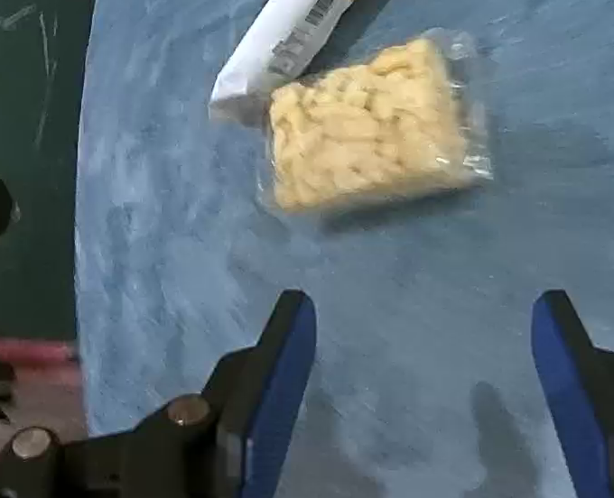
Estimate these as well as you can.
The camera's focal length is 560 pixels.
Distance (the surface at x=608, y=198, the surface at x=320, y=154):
11.1 cm
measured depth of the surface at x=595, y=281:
17.4 cm
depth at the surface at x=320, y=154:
21.8 cm
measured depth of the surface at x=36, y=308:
64.1 cm
